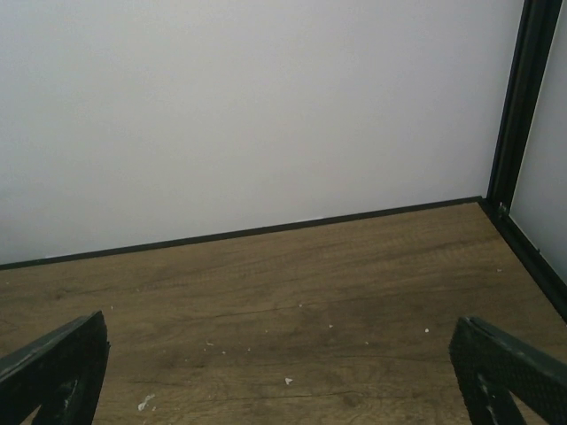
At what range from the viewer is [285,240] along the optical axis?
1.956ft

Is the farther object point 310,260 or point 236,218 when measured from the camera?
point 236,218

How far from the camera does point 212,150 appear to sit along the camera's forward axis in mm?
569

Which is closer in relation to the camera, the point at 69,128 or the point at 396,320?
the point at 396,320

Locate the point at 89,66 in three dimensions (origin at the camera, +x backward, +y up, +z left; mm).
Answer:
(-492, 210, 277)

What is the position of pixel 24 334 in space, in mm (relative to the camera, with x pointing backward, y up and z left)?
(-542, -193, 408)

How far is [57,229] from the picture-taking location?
0.676 metres

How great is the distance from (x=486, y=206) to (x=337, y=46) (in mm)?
357

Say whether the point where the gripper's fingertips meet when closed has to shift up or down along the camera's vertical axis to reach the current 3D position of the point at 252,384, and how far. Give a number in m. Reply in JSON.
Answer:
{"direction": "down", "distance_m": 0.168}

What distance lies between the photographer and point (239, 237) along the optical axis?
62.7 centimetres

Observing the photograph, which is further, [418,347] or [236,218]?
[236,218]

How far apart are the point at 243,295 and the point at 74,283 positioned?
33.0cm

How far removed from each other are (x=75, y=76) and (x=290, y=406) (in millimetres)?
531

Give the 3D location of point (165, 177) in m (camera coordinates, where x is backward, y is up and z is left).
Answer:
(-0.600, 0.061, 0.203)

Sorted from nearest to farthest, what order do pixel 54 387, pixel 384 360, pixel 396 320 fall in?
pixel 54 387
pixel 384 360
pixel 396 320

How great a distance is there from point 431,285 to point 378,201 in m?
0.200

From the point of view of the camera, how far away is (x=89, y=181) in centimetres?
60.8

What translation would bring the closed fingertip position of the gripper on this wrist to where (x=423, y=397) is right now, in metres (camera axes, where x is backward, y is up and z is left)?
(-0.258, -0.157, -0.145)

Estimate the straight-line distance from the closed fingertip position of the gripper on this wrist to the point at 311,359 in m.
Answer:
0.350

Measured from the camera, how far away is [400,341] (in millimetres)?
407

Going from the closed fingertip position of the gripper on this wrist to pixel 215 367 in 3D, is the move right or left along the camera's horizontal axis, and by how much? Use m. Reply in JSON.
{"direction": "left", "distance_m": 0.084}

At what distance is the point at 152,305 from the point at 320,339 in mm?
271

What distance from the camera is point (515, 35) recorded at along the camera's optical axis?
1.504 ft

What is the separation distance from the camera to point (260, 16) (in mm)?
451

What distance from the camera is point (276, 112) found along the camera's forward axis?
52.9cm

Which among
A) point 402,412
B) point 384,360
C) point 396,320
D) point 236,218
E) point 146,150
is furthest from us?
point 236,218

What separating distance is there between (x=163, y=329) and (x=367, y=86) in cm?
46.0
